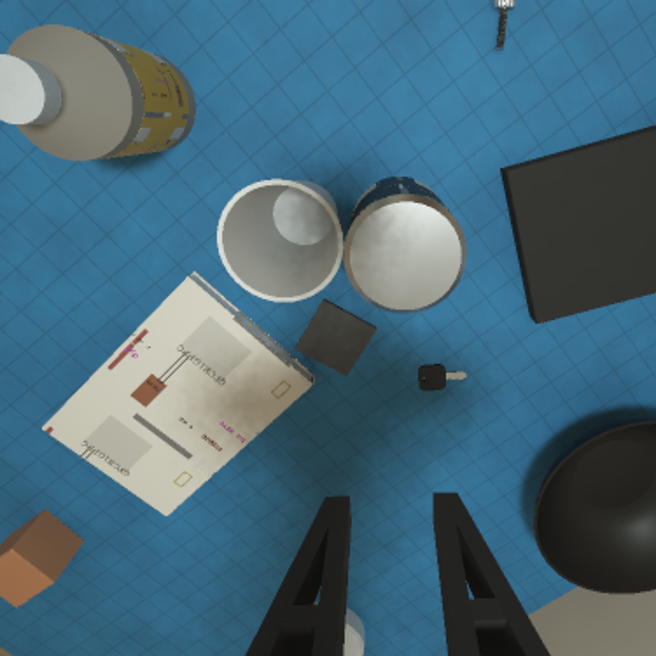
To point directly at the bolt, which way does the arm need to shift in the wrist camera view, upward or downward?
Up.
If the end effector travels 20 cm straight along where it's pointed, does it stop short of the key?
Yes.
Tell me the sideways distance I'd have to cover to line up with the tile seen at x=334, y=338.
4.3 cm left.
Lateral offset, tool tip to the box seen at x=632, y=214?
19.0 cm right.
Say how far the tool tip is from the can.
20.1 cm.
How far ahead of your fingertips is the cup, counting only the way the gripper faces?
29.8 cm.
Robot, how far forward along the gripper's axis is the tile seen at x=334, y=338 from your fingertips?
29.9 cm.
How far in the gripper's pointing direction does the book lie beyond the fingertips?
28.4 cm.
